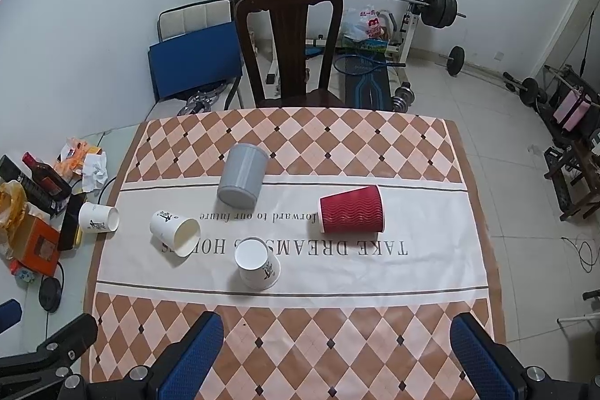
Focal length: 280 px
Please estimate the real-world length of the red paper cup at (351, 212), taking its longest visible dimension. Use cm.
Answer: 10.8
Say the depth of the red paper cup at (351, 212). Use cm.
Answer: 45.9
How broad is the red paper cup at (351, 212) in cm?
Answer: 7.3
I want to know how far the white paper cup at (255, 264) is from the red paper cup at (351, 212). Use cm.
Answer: 17.8
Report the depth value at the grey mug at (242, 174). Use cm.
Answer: 46.0
